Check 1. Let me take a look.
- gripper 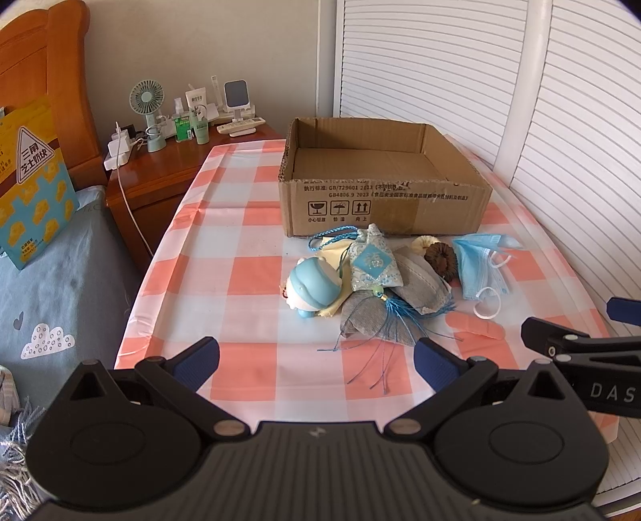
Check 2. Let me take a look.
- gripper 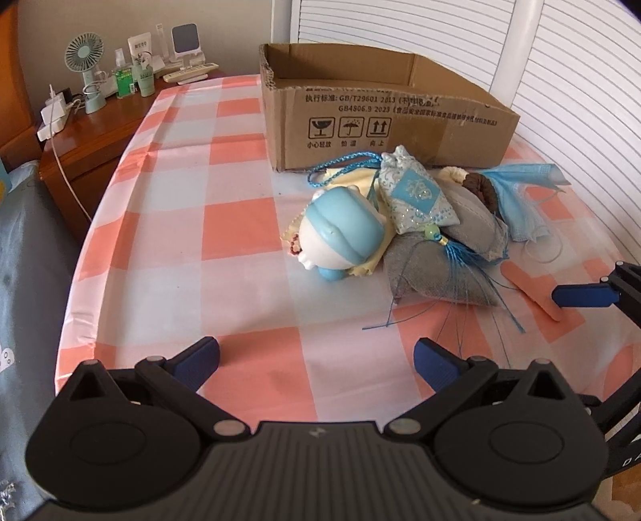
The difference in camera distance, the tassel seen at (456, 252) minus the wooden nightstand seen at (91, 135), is -23.3 centimetres.
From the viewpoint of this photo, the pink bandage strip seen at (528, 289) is 18.5 centimetres away.
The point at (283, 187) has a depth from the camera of 23.5 centimetres.
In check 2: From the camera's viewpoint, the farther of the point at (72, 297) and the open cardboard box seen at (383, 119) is the open cardboard box seen at (383, 119).
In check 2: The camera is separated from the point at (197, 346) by 11.9 centimetres.
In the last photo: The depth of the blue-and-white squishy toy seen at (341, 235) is 15.2 centimetres.
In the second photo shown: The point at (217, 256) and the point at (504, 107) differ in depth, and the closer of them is the point at (217, 256).
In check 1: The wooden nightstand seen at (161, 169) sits 61.9 centimetres from the camera.
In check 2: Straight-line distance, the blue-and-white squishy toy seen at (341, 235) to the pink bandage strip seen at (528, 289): 15.5 centimetres.
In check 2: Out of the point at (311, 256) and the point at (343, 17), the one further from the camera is the point at (343, 17).
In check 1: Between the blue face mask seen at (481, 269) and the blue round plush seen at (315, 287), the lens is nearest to the blue round plush.
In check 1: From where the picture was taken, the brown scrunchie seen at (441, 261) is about 30.9 centimetres away.
